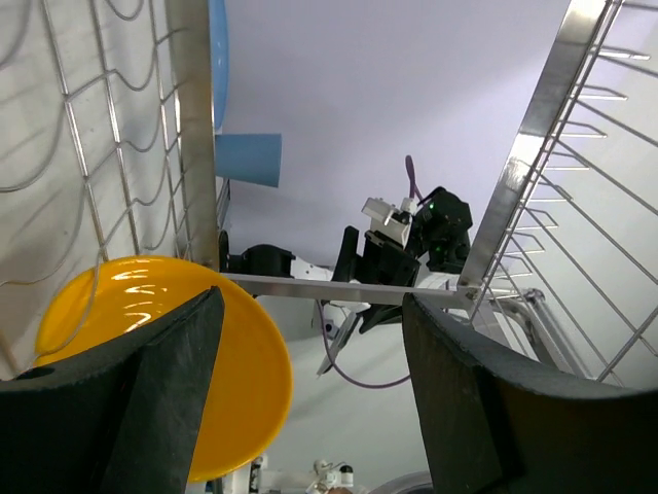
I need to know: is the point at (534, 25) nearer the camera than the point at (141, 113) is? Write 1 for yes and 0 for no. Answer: 0
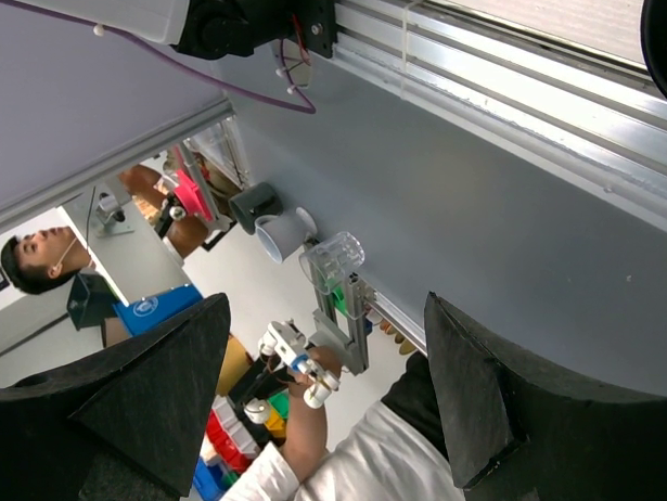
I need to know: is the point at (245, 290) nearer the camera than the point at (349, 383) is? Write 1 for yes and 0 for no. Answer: 0
